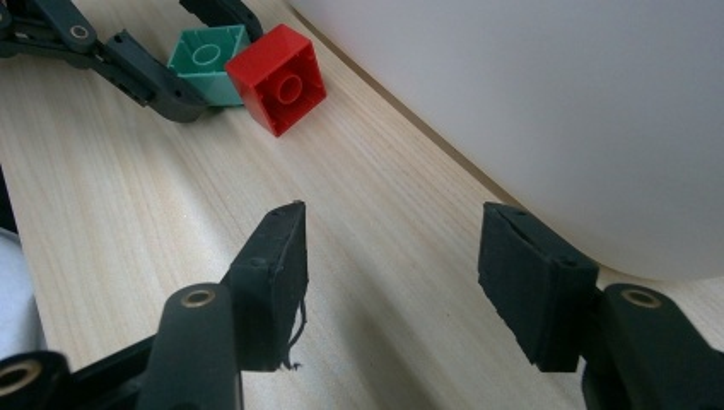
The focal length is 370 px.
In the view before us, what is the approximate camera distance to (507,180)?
0.407 ft

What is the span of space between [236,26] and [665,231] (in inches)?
6.99

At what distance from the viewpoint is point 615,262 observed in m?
0.110

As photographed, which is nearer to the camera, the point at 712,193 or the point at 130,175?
the point at 712,193

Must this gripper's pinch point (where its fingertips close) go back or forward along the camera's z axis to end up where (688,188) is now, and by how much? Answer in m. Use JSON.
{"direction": "back", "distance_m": 0.035}

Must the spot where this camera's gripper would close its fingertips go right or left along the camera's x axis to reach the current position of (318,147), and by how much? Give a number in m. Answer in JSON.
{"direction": "left", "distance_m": 0.027}

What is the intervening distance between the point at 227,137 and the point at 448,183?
0.101 m

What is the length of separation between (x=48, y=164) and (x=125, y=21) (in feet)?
0.340

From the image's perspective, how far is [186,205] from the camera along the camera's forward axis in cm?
15.5

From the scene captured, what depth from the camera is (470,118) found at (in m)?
0.121

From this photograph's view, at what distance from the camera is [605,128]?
8.3 centimetres

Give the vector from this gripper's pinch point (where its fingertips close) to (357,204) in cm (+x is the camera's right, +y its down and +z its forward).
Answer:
(-1.0, -0.7, 3.4)

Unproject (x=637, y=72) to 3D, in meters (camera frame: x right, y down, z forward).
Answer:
(0.053, -0.025, 0.070)

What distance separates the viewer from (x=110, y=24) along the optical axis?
8.76 inches

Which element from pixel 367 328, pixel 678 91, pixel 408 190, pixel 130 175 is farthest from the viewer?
pixel 130 175

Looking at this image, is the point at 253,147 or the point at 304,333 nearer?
the point at 304,333

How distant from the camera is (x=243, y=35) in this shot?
16.9 cm

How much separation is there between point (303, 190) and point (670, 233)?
0.117 m

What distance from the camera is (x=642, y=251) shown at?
9.9cm

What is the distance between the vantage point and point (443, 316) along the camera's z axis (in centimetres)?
12.3

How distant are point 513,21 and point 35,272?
19.2 cm

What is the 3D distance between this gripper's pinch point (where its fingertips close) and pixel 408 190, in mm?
37

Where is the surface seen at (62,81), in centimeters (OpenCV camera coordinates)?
(-16.5, -6.8, 20.3)

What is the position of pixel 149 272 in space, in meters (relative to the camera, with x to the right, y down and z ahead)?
(-0.082, 0.026, 0.143)

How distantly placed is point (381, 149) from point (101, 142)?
136mm

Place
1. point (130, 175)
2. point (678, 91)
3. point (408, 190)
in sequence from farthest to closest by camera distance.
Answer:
point (130, 175) → point (408, 190) → point (678, 91)

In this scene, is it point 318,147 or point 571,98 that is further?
point 318,147
